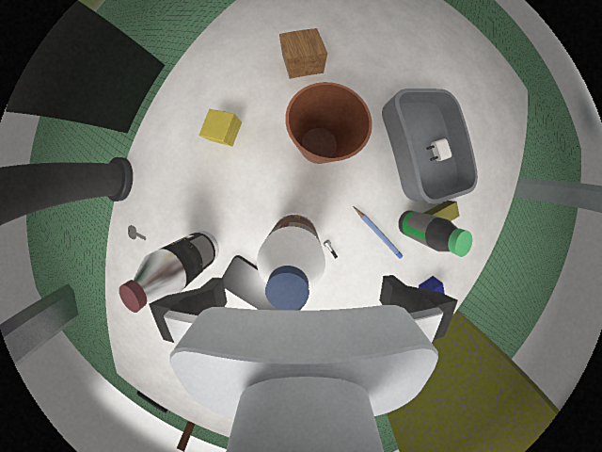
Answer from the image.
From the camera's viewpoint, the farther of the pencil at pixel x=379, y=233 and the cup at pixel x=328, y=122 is the pencil.
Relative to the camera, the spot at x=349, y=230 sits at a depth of 297 mm.
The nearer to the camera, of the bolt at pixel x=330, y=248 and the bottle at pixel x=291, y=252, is the bottle.
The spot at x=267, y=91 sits 257 mm from the camera.
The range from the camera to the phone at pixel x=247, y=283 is 306 mm.
